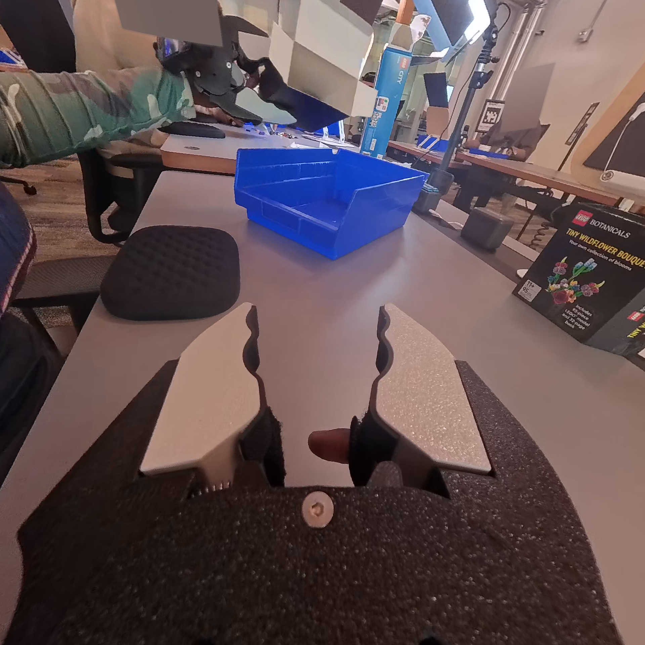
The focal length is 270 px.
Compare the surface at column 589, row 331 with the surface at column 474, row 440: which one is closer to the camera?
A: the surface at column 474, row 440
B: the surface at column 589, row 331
A: the surface at column 474, row 440
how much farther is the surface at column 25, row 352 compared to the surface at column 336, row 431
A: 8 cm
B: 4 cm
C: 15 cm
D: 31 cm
A: 8 cm
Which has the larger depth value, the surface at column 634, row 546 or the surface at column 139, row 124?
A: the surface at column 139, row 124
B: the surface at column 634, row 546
A: the surface at column 139, row 124
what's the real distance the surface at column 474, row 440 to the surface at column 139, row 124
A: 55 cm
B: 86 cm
A: 55 cm
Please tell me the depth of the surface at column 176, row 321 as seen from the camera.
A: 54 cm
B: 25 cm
B: 25 cm
